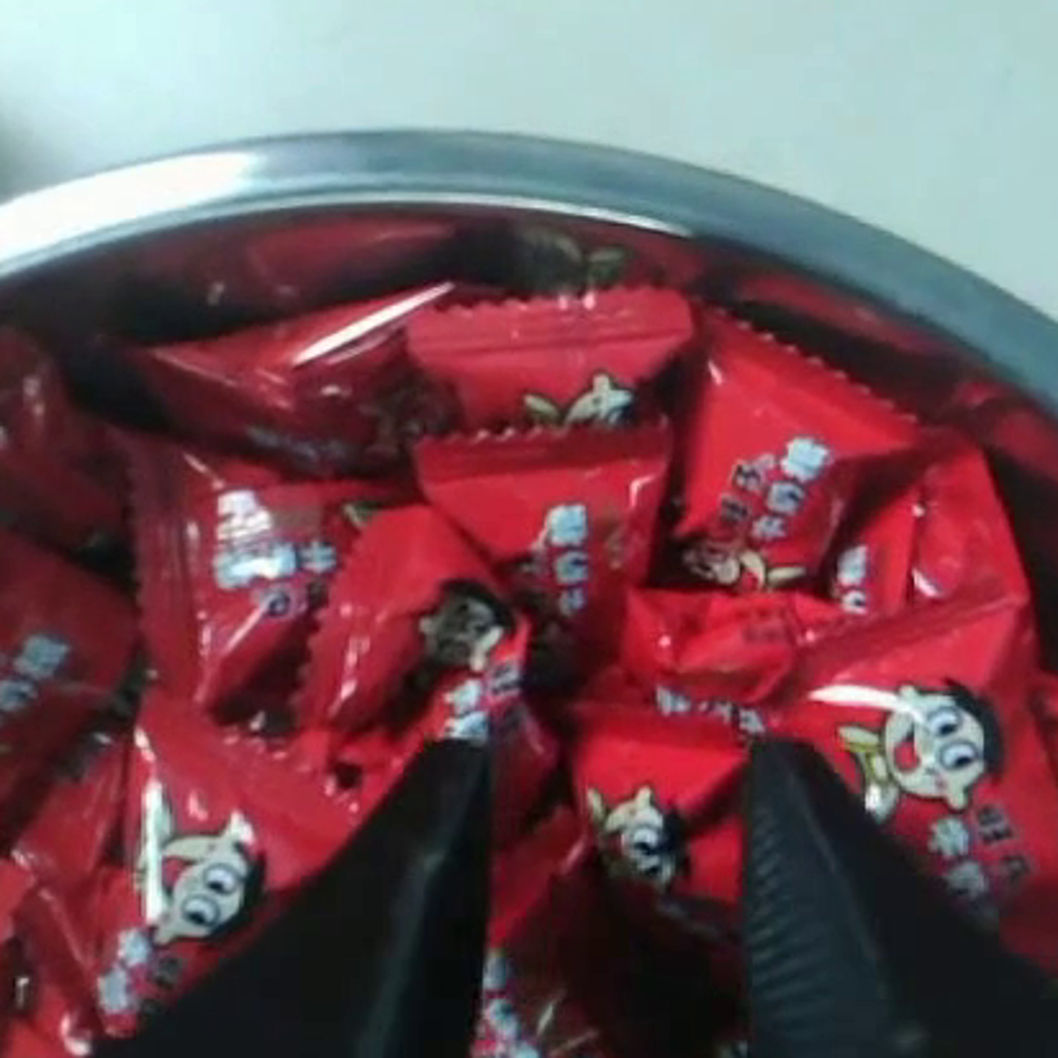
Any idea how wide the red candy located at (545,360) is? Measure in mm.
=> approximately 13 millimeters
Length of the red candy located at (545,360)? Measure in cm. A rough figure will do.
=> approximately 3 centimeters
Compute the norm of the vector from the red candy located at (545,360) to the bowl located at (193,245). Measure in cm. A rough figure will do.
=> approximately 4 centimeters
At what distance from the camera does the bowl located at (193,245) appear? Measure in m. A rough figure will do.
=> approximately 0.14 meters
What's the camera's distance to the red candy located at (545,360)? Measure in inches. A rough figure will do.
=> approximately 5 inches
